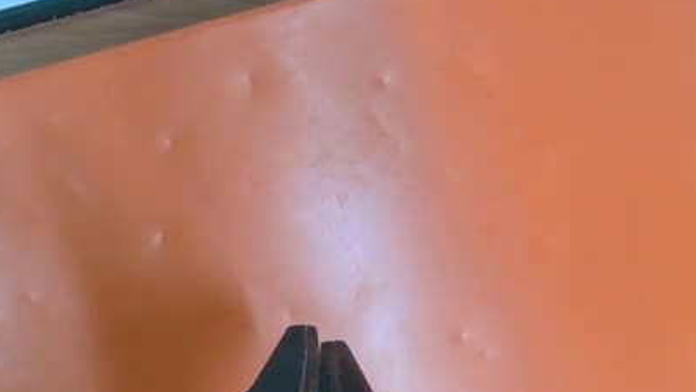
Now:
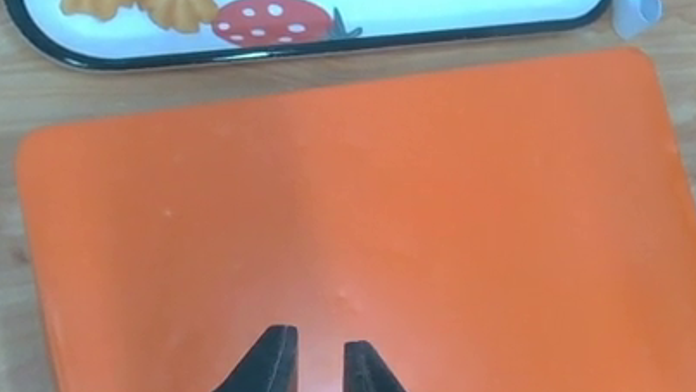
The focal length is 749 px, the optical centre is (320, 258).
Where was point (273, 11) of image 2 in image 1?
out of view
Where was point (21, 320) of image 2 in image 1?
out of view
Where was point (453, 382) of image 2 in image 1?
out of view
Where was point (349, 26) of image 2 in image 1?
out of view
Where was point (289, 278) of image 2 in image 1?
out of view
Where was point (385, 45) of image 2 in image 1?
out of view
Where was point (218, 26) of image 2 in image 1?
out of view
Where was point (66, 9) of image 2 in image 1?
out of view
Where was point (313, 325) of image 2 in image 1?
out of view
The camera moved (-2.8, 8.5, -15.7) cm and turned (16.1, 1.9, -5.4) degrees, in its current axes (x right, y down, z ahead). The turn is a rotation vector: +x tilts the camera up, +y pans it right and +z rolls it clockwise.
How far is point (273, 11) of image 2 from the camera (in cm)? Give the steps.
In image 1: out of view, so can't triangulate
Depth by eye: about 40.2 cm
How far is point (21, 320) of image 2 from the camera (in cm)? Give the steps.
In image 1: out of view, so can't triangulate
Depth by eye: about 34.2 cm
